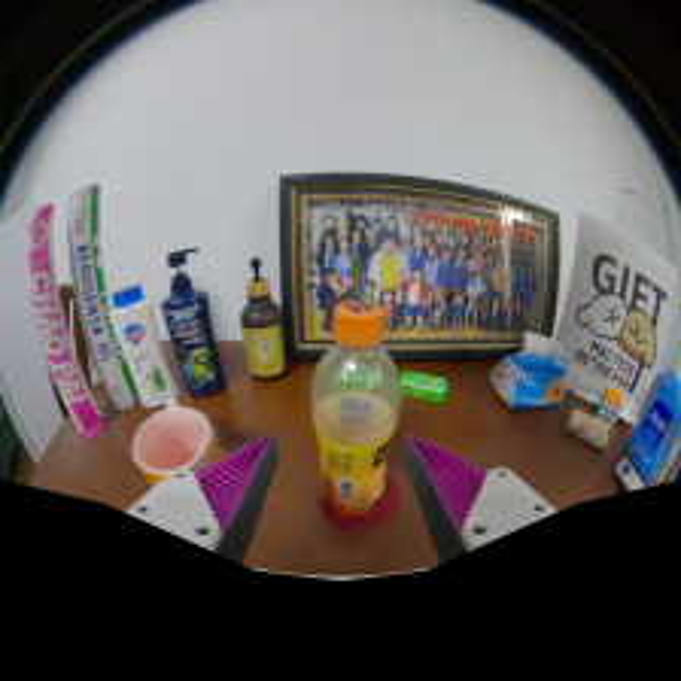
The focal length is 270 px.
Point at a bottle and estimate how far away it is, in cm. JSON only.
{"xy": [357, 387], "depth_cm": 15.8}
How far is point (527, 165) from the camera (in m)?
0.406
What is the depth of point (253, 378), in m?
0.471
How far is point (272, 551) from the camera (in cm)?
18.9
